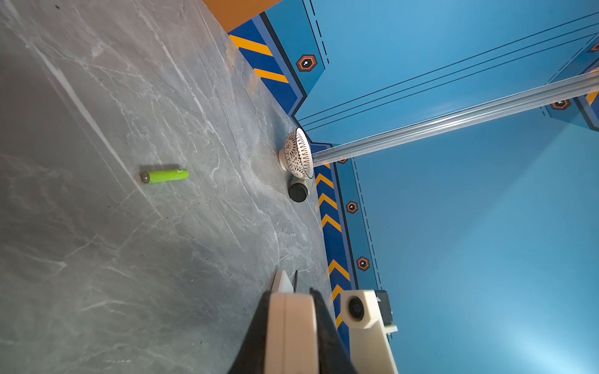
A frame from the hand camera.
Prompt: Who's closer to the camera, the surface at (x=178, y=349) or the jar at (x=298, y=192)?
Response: the surface at (x=178, y=349)

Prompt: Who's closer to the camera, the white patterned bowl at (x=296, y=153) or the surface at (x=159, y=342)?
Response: the surface at (x=159, y=342)

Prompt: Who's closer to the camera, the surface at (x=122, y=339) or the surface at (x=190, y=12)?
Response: the surface at (x=122, y=339)

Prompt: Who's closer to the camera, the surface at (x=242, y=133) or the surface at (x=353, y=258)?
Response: the surface at (x=242, y=133)

